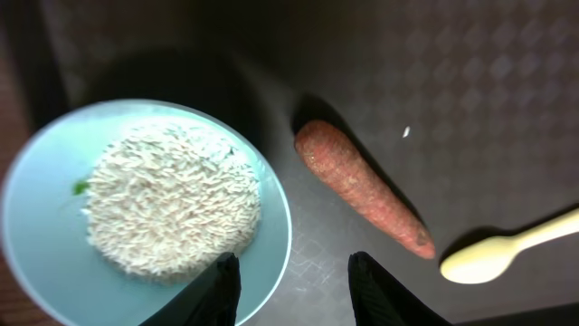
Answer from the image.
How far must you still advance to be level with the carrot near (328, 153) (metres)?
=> 0.065 metres
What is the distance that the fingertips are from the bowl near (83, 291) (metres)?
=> 0.117 metres
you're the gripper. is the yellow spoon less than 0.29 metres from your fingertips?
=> yes
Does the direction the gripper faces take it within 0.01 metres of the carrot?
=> no
